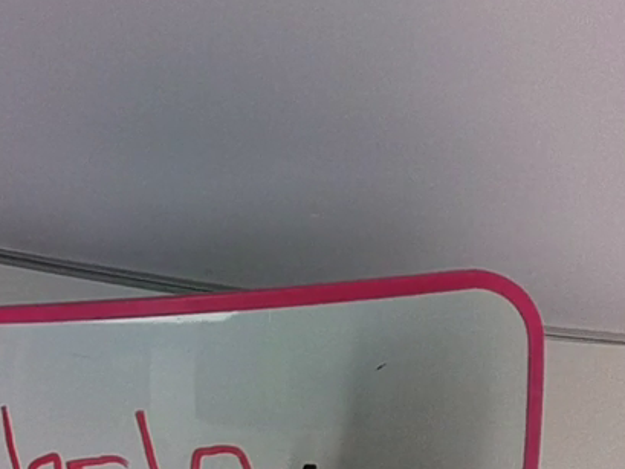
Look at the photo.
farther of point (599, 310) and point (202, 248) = Point (202, 248)
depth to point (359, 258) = 54 centimeters
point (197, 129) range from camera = 51 centimeters
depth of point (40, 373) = 15 centimeters
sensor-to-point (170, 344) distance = 15 centimeters
